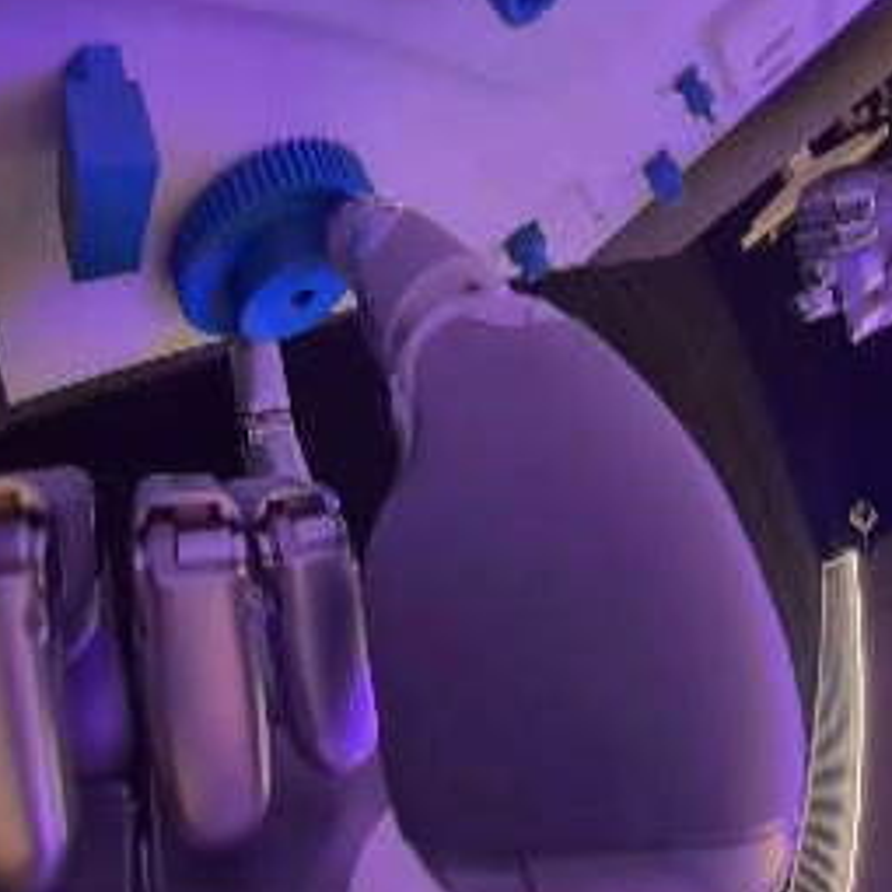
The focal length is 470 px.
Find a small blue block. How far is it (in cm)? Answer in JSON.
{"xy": [106, 162], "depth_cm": 5.3}
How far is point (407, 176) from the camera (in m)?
0.14
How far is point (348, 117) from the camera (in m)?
0.10
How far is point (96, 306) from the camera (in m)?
0.11
